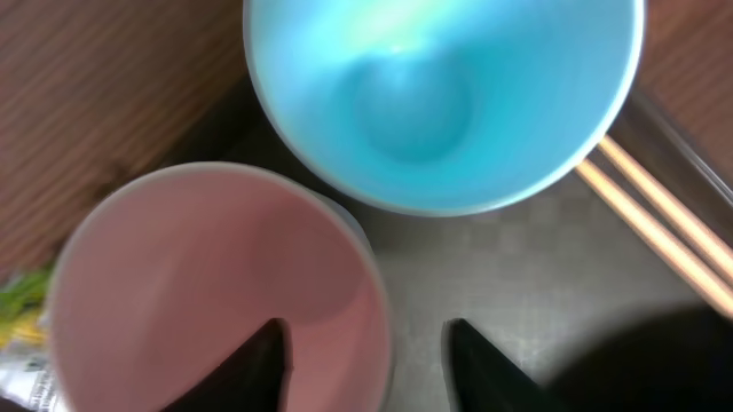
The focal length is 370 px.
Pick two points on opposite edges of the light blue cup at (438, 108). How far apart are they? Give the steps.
Real size ≈ 6.9 cm
Opposite edges: (262, 108), (621, 108)
Apparent size = 621 - 262 = 359 px
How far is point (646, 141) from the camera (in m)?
0.149
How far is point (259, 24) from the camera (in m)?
0.075
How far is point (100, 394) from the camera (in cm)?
8.4
